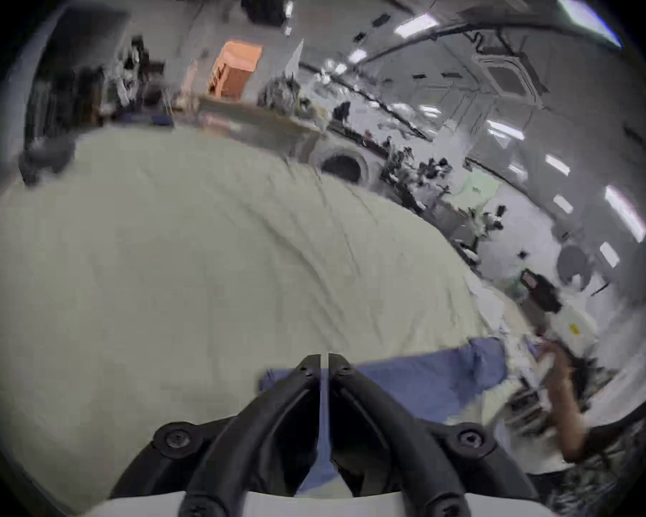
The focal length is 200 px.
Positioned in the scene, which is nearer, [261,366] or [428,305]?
[261,366]

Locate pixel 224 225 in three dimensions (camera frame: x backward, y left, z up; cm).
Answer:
(-31.1, 16.4, 5.6)

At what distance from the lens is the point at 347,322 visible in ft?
0.981

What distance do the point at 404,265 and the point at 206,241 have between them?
0.481 metres

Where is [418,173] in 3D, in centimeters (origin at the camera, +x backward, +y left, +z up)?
(-514.8, -272.6, 246.2)

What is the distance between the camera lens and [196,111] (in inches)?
38.26

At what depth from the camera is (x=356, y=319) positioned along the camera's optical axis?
0.314 metres

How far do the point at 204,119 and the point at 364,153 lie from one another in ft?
3.956

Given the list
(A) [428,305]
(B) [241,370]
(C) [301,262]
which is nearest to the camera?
(B) [241,370]

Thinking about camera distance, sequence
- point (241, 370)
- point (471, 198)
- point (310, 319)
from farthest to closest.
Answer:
point (471, 198) > point (310, 319) > point (241, 370)

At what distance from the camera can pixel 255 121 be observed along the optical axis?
3.493ft

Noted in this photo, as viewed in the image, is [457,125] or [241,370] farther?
[457,125]

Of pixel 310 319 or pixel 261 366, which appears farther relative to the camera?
pixel 310 319

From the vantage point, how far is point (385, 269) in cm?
46.7

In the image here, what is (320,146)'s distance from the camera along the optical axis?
4.484ft

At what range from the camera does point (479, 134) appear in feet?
15.953

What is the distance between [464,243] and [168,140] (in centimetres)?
502.4

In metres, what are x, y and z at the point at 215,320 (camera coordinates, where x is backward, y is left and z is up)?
(-0.199, 0.118, -0.067)

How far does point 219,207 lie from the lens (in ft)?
1.102

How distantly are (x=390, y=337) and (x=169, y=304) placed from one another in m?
0.327

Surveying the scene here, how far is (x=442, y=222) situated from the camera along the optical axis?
519.8cm

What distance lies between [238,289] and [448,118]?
8383 millimetres

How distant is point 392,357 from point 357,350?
2.82 inches
